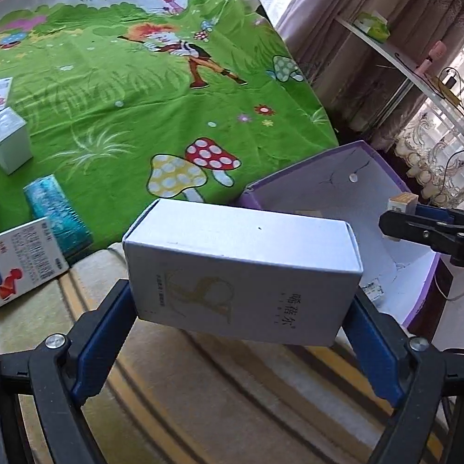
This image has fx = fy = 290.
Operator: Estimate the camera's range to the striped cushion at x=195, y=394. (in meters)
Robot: Roughly 0.104 meters
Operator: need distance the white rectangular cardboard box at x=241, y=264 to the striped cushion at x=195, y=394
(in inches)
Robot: Roughly 2.7 inches
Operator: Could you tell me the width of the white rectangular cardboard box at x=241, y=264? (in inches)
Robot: Roughly 2.0 inches
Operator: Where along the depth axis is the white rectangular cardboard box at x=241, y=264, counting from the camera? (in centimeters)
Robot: Roughly 8.8 centimeters
